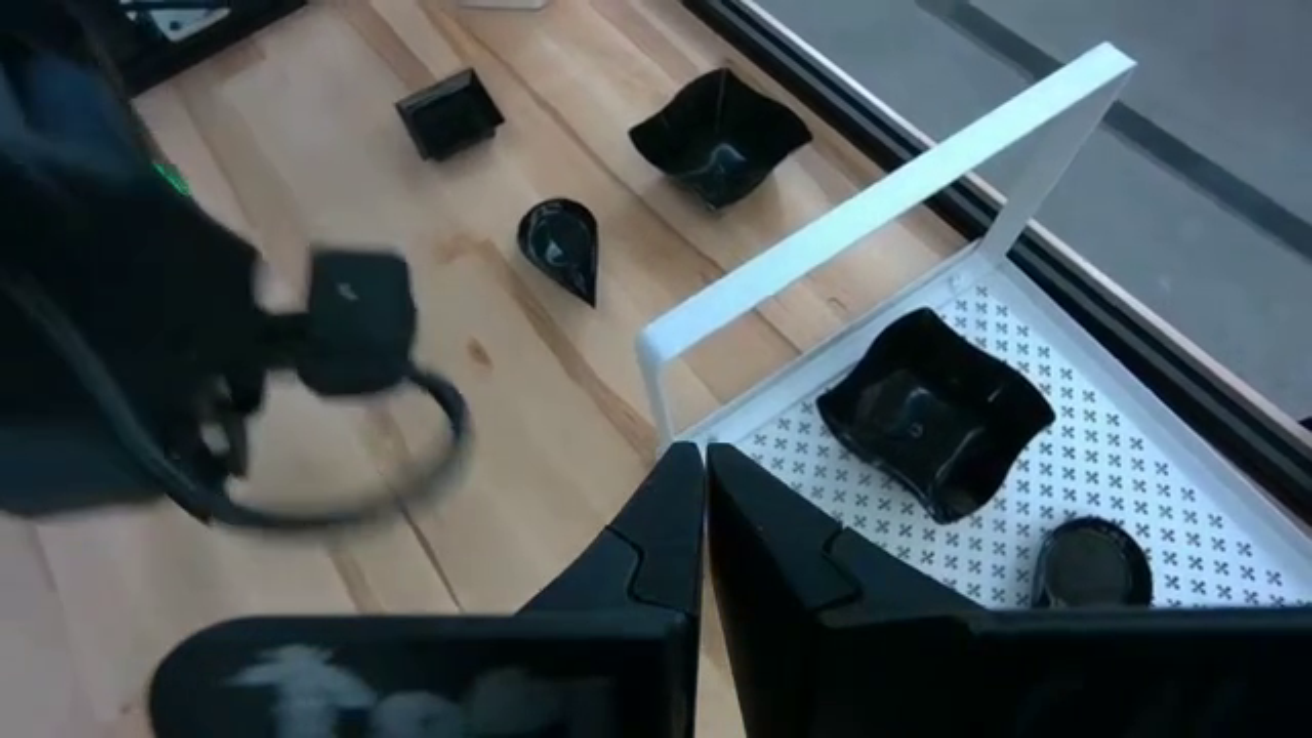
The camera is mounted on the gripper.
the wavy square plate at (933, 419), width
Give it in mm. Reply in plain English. Edge to edge, the wavy square plate at (933, 419) spans 86 millimeters.
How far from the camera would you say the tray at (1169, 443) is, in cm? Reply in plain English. Relative to the camera, the tray at (1169, 443) sits at a depth of 34.4 centimeters.
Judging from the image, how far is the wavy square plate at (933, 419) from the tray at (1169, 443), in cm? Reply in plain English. Measured point to point, the wavy square plate at (933, 419) and the tray at (1169, 443) are 12.1 centimeters apart.
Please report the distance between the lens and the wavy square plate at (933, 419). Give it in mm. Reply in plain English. The wavy square plate at (933, 419) is at a depth of 354 millimeters.
